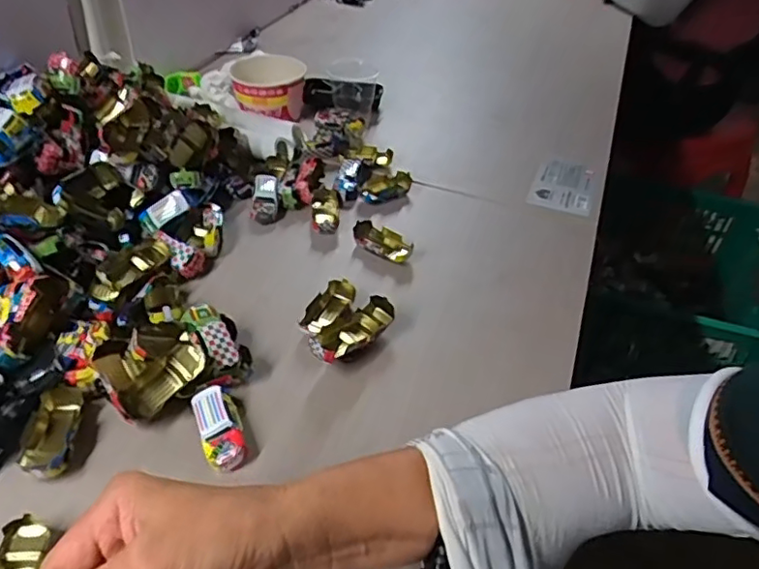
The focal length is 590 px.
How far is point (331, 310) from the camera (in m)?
0.511
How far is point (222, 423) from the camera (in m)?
0.412
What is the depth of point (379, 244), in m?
0.583
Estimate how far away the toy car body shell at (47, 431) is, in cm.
41.0
